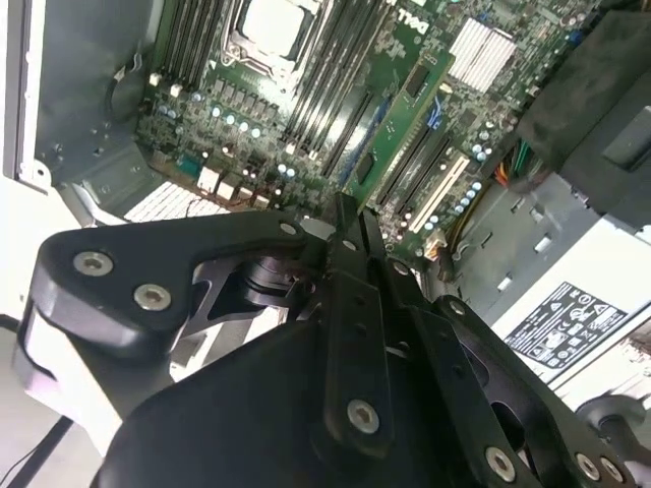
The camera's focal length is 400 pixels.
- So how far away from us is the motherboard located at 406,46 in this picture? [cm] Round it. Return JSON.
- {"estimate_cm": 33}
- The spot at 364,435 closer than 3 cm to the lens? Return JSON.
- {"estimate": false}
- Distance of the motherboard located at 406,46 relative to the spot at 310,15? [cm] Round it. Return JSON.
- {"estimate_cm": 8}
- Looking at this photo, what's the depth of the spot at 629,225? [cm] Round it. Return JSON.
- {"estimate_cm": 23}
- What is the depth value of the spot at 58,90? [cm] Round it. Return JSON.
- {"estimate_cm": 27}
- How far is the spot at 364,435 from the spot at 379,90? [cm] Round it. Return JSON.
- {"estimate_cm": 33}
